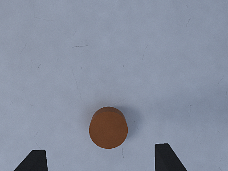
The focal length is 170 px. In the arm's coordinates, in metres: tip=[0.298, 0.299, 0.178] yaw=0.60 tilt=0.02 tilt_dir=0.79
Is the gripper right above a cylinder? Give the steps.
Cylinder: pixel (108, 128)
Where the gripper would land: (104, 118)
Offset right in the picture ~ 0.004 m
Offset up in the picture ~ -0.012 m
Picture right, in the arm's axes = (cos(yaw), sin(yaw)) = (cos(0.60), sin(0.60)) = (0.825, 0.565)
Picture up, in the arm's axes = (-sin(yaw), cos(yaw)) = (-0.565, 0.825)
Move = offset right * picture right + offset up * picture up = 0.004 * (0.825, 0.565) + (-0.012) * (-0.565, 0.825) = (0.010, -0.008) m
Goal = tip + move = (0.298, 0.299) + (0.010, -0.008) = (0.308, 0.291) m
Length of the move = sqrt(0.010**2 + (-0.008)**2) = 0.013 m
Lined up (within 0.02 m)? 0.013 < 0.02, so yes
